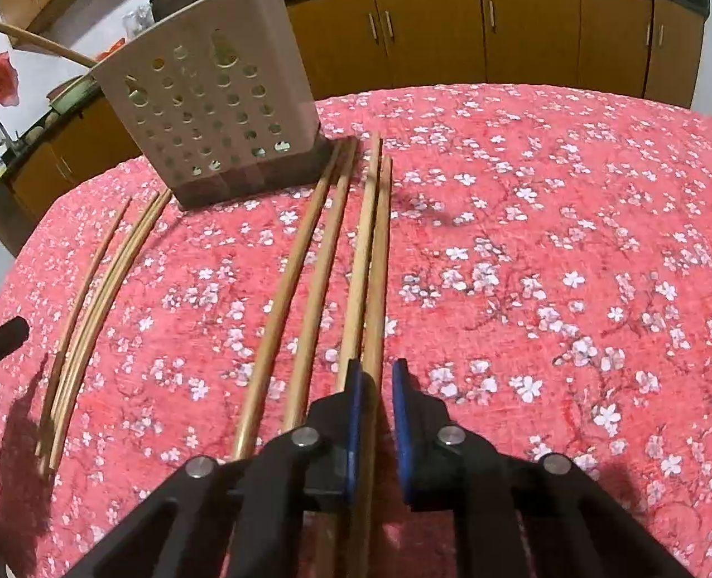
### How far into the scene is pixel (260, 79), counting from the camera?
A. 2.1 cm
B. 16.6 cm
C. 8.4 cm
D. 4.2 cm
B. 16.6 cm

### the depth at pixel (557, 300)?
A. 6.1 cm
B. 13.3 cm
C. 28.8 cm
B. 13.3 cm

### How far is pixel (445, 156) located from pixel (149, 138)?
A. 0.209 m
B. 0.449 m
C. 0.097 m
A. 0.209 m

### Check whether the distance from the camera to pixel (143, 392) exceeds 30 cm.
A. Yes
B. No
B. No

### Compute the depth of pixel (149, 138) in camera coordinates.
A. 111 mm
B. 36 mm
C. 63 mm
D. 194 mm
D. 194 mm

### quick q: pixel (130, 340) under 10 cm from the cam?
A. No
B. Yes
A. No

